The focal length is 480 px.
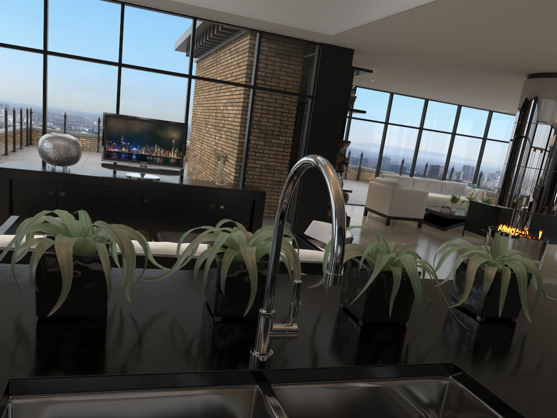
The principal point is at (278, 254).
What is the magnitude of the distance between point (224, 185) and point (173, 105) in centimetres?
125

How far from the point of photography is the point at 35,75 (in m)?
5.68

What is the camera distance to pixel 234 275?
1110mm

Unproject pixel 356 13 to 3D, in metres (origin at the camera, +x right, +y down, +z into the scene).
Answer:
(0.87, -2.69, 5.36)

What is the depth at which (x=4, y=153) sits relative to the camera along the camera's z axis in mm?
5803

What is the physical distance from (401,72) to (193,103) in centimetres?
381

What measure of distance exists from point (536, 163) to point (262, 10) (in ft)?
13.6

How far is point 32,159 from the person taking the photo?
591cm

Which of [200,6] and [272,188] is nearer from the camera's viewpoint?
[200,6]

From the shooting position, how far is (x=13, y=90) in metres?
5.65

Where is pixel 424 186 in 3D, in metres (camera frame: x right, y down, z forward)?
(3.64, -1.71, 11.95)

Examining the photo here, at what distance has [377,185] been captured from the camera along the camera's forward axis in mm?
9872

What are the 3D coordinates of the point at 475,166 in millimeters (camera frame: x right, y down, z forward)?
(5197, -2345, 12692)

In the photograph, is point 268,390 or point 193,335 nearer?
point 268,390

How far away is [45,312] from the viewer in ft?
3.30

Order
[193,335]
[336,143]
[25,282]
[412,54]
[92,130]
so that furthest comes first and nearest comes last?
[336,143] → [412,54] → [92,130] → [25,282] → [193,335]

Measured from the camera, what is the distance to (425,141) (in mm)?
12027

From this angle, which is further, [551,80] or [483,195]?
[483,195]

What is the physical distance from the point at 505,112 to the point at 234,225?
940 centimetres

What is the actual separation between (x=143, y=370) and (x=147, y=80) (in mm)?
5897

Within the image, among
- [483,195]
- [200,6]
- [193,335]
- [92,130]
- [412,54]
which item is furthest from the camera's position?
[483,195]

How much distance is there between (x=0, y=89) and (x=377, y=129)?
27.0 ft

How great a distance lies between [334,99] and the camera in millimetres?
6779
